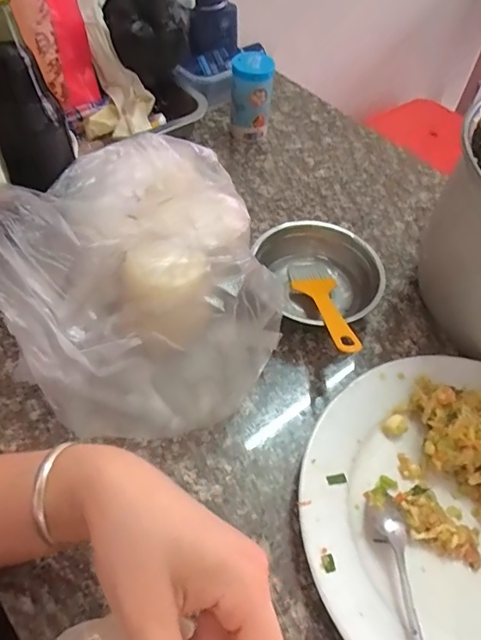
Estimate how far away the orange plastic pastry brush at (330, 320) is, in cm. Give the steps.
Opposite edges: (307, 278), (361, 349)
Real size across the view: about 7.6 cm
Apparent size = sqrt((361 - 307)^2 + (349 - 278)^2) = 89 px
Focal length: about 490 px
Distance from the camera = focal length * real size / apparent size = 490 * 7.6 / 89 = 41.8 cm
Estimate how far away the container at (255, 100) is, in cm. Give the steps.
Opposite edges: (253, 50), (251, 139)
Real size across the view: about 10.7 cm
Apparent size = sqrt((253 - 251)^2 + (139 - 50)^2) = 89 px
Distance from the camera = focal length * real size / apparent size = 490 * 10.7 / 89 = 58.9 cm
